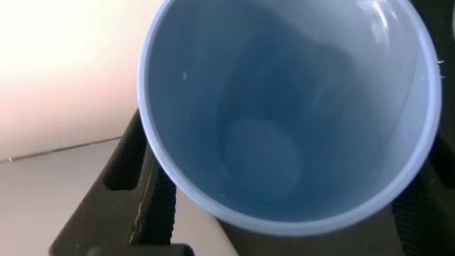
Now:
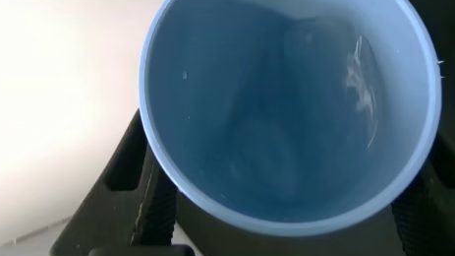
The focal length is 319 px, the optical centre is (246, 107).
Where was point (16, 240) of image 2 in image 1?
[11, 159]
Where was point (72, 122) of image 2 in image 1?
[94, 33]
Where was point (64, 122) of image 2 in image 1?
[86, 31]
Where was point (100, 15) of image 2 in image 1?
out of view
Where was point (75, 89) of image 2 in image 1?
out of view
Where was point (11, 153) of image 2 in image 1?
[19, 55]
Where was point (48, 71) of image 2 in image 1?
out of view
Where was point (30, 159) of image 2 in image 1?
[40, 68]
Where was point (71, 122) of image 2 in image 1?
[93, 33]
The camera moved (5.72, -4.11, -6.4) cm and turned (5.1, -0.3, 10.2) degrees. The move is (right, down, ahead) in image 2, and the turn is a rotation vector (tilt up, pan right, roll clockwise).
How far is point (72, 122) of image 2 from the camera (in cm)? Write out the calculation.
In image 1: (94, 33)
Lens distortion: small
With the camera's turn undone = (94, 33) rotated by (-5.1, 0.3, -10.2) degrees = (90, 90)
Shift in y = 90 - 122 = -32 px
Pixels from centre = 90 - 107 = -17 px
Depth = (focal length * move down - pixels from centre * move ahead) / shift = (319 * (-4.11) - (-17) * (-6.4)) / (-32) = (-1311.09 - 108.8) / (-32) = -1419.89 / (-32) = 44.4 cm
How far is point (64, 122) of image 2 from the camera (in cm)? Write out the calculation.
In image 1: (86, 31)
Lens distortion: small
With the camera's turn undone = (86, 31) rotated by (-5.1, 0.3, -10.2) degrees = (82, 89)
Shift in y = 89 - 122 = -33 px
Pixels from centre = 89 - 107 = -18 px
Depth = (focal length * move down - pixels from centre * move ahead) / shift = (319 * (-4.11) - (-18) * (-6.4)) / (-33) = (-1311.09 - 115.2) / (-33) = -1426.29 / (-33) = 43.2 cm
